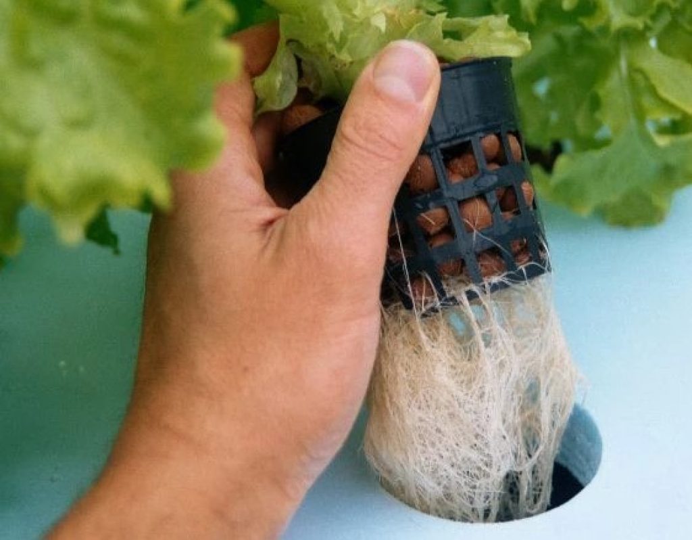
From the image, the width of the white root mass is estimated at 6.0 cm.
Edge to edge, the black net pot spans 7.3 cm.
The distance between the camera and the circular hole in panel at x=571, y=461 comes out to 48.9 cm.
